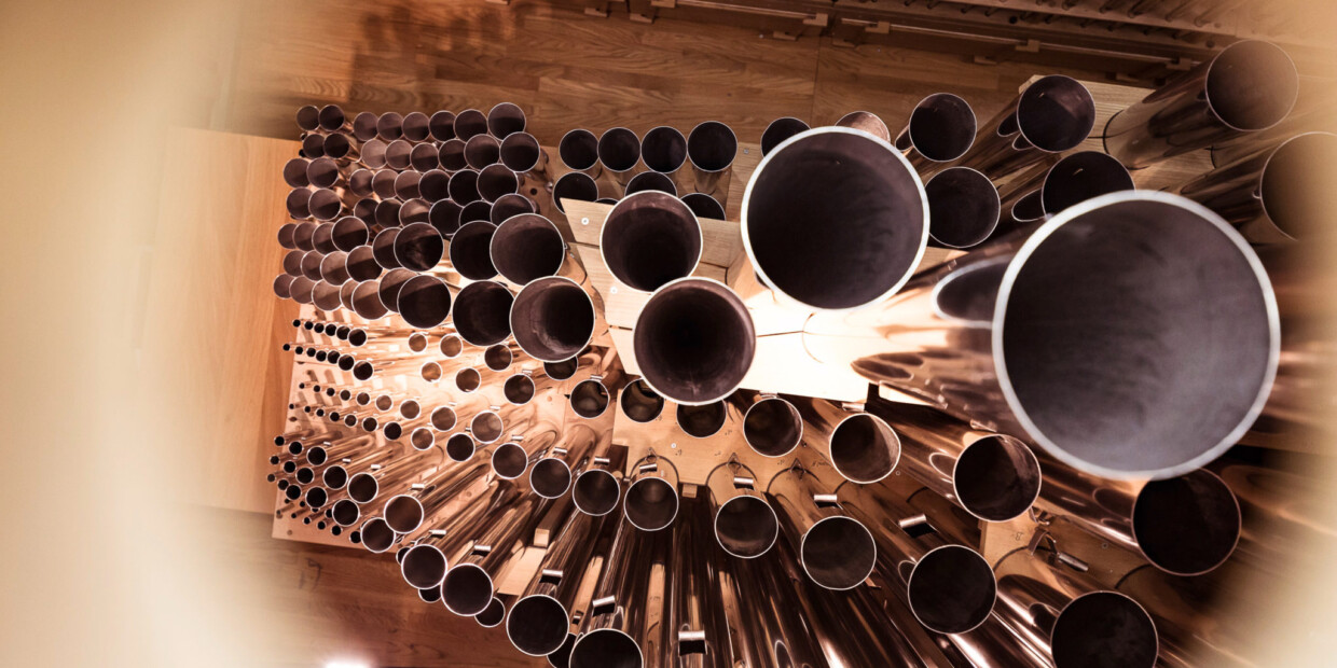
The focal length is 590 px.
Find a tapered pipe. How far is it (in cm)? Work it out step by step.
Location: (1085, 335)
Opposite edges: (808, 339), (1277, 335)
Size in pixels = sqrt((1277 - 808)^2 + (339 - 335)^2) = 469 px
True size ≈ 25.0 cm
Distance from the camera = focal length * true size / size in pixels = 590 * 25.0 / 469 = 31.4 cm
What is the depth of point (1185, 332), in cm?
31.5
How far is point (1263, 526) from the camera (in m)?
0.446
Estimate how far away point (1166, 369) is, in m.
0.318
